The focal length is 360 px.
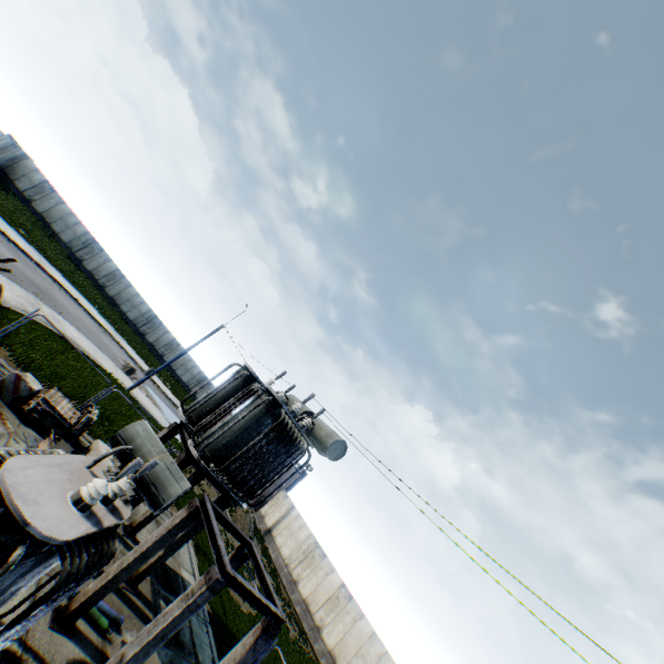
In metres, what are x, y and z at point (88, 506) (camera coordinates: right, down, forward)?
(-3.69, 2.64, 5.33)

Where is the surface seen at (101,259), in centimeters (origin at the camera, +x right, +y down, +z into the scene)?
(-2745, -855, 4203)

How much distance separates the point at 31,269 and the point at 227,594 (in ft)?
79.3

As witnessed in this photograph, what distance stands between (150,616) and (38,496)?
27.7ft

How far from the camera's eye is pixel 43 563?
533 centimetres

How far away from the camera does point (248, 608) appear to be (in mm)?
17672

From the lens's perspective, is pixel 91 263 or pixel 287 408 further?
pixel 91 263

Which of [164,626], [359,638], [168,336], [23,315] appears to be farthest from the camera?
[168,336]

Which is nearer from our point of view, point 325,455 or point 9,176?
point 325,455

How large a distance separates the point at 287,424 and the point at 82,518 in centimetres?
633

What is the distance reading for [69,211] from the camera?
39581 millimetres

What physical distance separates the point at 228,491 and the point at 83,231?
42680 millimetres

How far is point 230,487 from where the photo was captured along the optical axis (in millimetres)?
10147

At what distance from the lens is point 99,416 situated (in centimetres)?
1689

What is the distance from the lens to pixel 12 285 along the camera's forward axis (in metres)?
18.5

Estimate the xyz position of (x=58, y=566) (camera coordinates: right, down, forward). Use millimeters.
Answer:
(-6650, 5696, 8543)

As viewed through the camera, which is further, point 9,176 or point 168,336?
point 168,336

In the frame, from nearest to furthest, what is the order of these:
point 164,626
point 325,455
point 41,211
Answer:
point 164,626, point 325,455, point 41,211

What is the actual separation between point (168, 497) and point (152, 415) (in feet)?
70.3

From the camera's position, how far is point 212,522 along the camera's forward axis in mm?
7907

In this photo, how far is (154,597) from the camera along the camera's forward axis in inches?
437

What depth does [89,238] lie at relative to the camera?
41.0m

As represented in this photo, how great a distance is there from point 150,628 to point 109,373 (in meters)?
20.5
